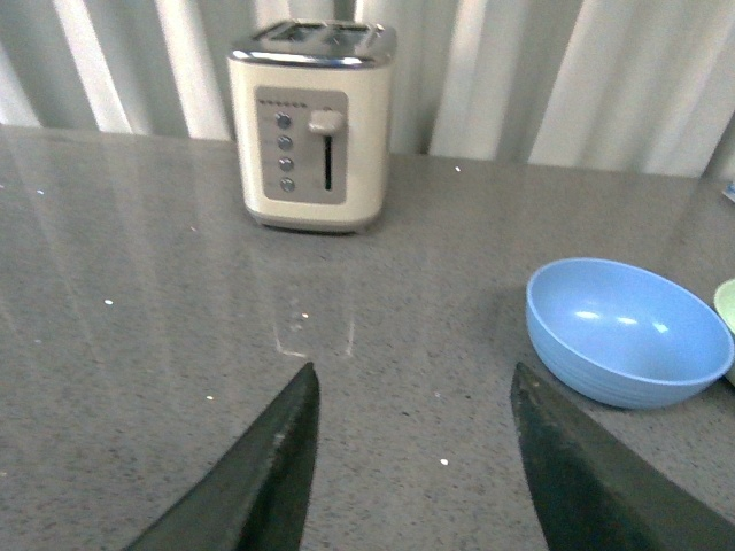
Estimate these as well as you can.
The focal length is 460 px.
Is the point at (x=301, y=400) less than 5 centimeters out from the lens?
Nope.
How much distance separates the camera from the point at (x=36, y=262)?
From the viewpoint of this photo, the point at (x=36, y=262) is 44.2 centimeters away.
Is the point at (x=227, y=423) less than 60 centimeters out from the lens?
Yep.
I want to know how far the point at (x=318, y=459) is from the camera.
The scene depth at the point at (x=318, y=459) is 27.7 centimeters.
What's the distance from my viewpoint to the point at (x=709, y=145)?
The z-distance from the camera to the point at (x=709, y=145) is 67.3 centimeters.
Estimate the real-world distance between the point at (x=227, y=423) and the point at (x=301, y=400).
The distance from the point at (x=227, y=423) to the point at (x=301, y=400) is 23.6 centimeters.
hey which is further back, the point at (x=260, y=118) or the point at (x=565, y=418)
When the point at (x=260, y=118) and the point at (x=565, y=418) are compared by camera distance, the farther is the point at (x=260, y=118).
